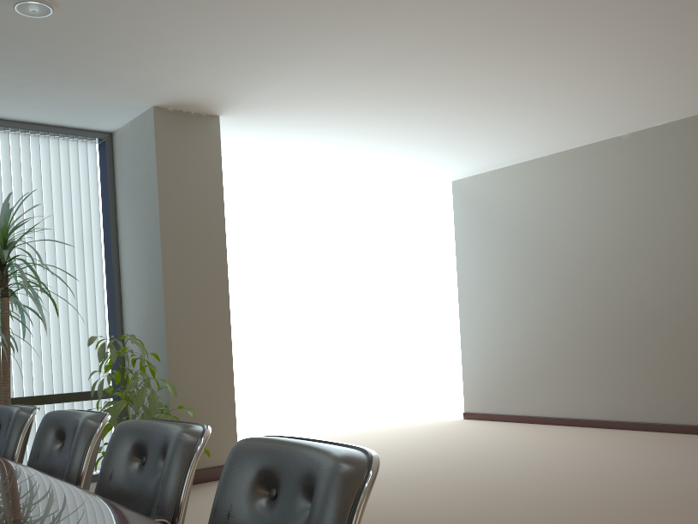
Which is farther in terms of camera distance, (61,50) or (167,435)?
(61,50)

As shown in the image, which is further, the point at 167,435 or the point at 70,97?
the point at 70,97

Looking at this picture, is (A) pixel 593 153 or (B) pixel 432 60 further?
(A) pixel 593 153

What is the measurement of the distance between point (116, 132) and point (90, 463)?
14.2 feet

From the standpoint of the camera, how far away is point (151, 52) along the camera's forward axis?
16.5ft

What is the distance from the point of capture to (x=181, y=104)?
6125 millimetres

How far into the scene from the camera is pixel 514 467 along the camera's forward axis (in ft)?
19.7

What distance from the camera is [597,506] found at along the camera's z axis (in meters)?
4.55

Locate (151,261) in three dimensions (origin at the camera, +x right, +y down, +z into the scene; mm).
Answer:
(-1613, -2, 6131)

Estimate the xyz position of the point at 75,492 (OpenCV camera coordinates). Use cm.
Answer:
(-71, 60, 188)

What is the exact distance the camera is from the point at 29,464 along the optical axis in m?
3.24

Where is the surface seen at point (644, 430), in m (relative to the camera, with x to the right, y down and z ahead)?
(3.01, 1.72, 7.68)

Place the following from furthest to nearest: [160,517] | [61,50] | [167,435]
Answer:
1. [61,50]
2. [167,435]
3. [160,517]

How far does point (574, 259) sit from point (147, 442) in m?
6.71

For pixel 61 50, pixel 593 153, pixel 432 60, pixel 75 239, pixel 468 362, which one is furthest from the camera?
pixel 468 362

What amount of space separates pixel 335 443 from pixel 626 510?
3220mm

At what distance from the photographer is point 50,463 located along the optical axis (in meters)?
3.17

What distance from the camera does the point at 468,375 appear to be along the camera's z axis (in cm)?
954

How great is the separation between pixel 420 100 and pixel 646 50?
1.73 meters

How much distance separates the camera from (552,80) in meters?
6.18

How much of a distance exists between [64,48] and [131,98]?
1.02 metres

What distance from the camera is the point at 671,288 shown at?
7.56m

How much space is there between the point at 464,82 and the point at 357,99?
0.86 meters
